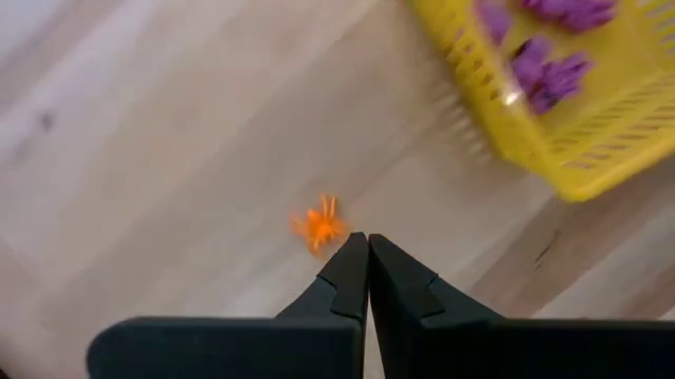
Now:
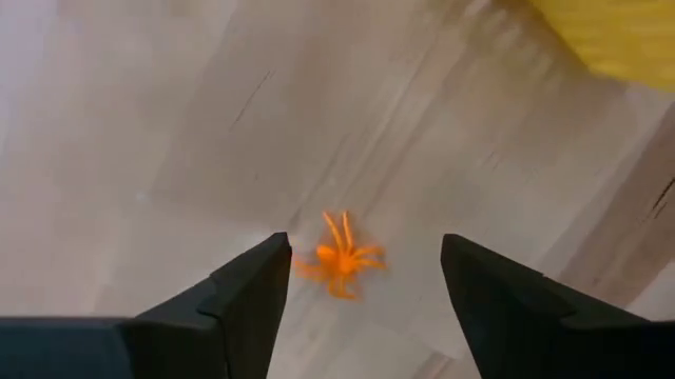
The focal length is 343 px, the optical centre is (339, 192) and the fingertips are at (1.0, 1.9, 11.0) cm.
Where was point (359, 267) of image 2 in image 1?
[333, 233]
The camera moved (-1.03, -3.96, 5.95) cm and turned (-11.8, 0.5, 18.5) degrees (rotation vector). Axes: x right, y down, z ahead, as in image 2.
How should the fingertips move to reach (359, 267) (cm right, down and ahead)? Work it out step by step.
In image 1: (333, 233)
Lens distortion: small
Without the rotation = (333, 233) rotated by (11.8, -0.5, -18.5) degrees = (332, 164)
Disparity in y = 164 - 267 = -103 px
Pixels from centre = 164 - 192 = -28 px
Depth = (focal length × move down - pixels from centre × move ahead) / disparity = (343 × (-3.96) - (-28) × 5.95) / (-103) = (-1358.28 - (-166.6)) / (-103) = -1191.68 / (-103) = 11.6 cm
Right of the camera = (x - centre x) × depth / focal length = (359 - 339) × 11.6 / 343 = 0.7 cm
Down from the camera = (y - centre y) × depth / focal length = (267 - 192) × 11.6 / 343 = 2.5 cm
Offset = (right, down, depth) - fingertips = (0.7, 2.5, 11.6) - (1.0, 1.9, 11.0) = (-0.3, 0.6, 0.6) cm
Between the fingers? yes
